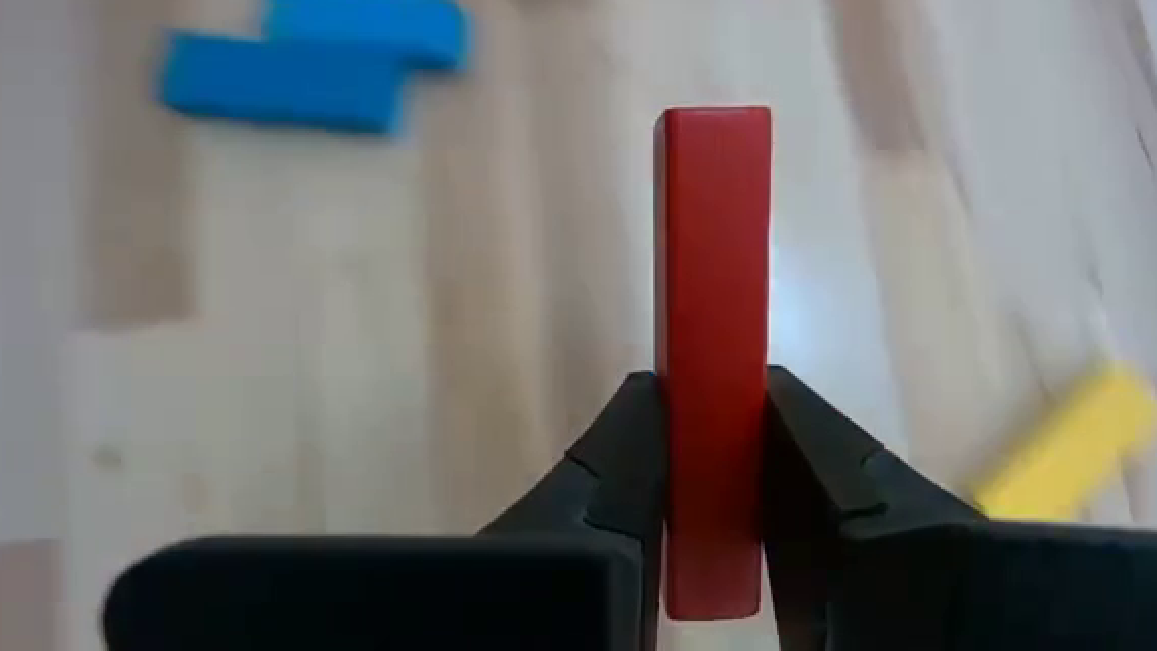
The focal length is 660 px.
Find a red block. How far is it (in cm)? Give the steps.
Location: (713, 227)
Opposite edges: (656, 362), (765, 362)
Size in the image = 765 - 656 = 109 px
True size: about 1.5 cm
Depth = focal length * true size / size in the image = 660 * 1.5 / 109 = 9.1 cm
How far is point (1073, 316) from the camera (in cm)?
25.1
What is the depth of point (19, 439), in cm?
24.2
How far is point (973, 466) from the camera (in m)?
0.242
